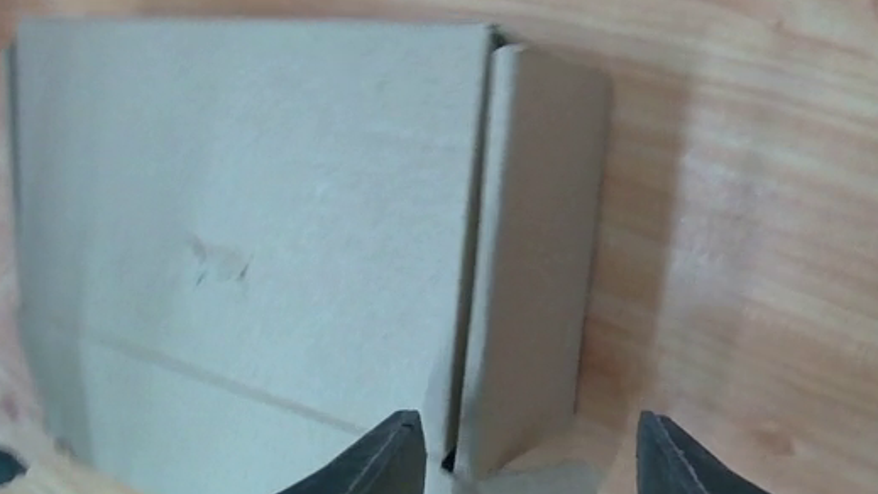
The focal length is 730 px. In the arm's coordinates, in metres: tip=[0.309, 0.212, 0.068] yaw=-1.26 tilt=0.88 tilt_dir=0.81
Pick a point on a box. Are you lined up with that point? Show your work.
Box: at (242, 229)
Spot straight below the gripper: (605, 386)
Gap right in the image ≈ -0.073 m
Gap up in the image ≈ 0.041 m
Image right, in the arm's axes = (cos(yaw), sin(yaw)) = (cos(-1.26), sin(-1.26)) = (0.306, -0.952)
Image up, in the arm's axes = (-sin(yaw), cos(yaw)) = (0.952, 0.306)
Move = gap right × image right + gap up × image up = -0.073 × (0.306, -0.952) + 0.041 × (0.952, 0.306) = (0.017, 0.082) m
Goal = tip + move = (0.309, 0.212) + (0.017, 0.082) = (0.326, 0.294) m
Length of the move = √(0.017² + 0.082²) = 0.084 m
Lined up (within 0.02 m)? 0.084 ≥ 0.02, so no
